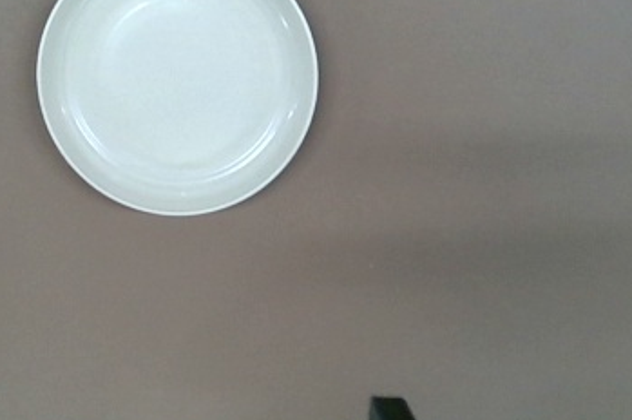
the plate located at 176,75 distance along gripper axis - 14 inches
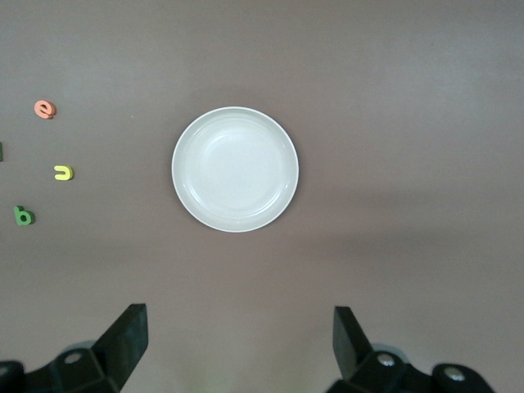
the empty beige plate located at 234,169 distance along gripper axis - 14 inches
